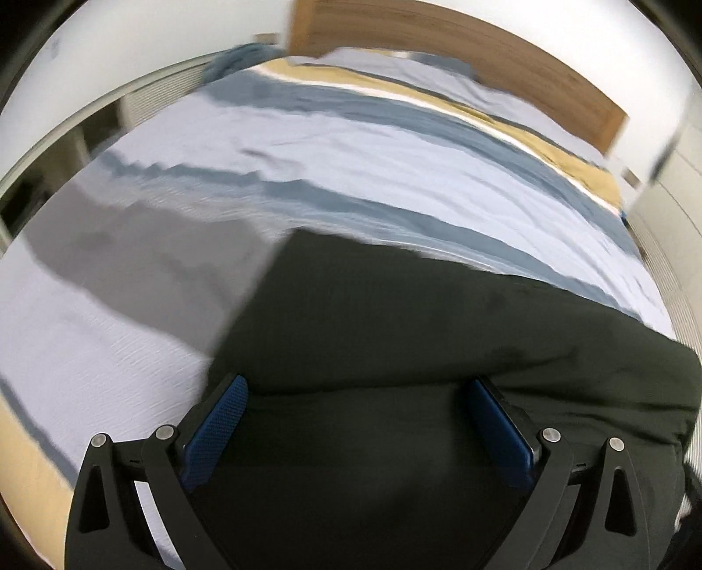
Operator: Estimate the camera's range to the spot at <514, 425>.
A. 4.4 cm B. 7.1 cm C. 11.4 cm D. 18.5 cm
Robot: B
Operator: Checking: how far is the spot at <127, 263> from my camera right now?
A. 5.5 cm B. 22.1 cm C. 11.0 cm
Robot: B
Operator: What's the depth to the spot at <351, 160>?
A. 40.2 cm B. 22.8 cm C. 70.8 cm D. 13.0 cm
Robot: A
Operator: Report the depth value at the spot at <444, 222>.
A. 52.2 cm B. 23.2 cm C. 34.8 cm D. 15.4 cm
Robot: C
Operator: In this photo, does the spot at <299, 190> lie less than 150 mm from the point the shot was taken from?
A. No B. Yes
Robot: A
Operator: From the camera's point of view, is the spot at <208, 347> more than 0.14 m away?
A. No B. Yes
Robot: B
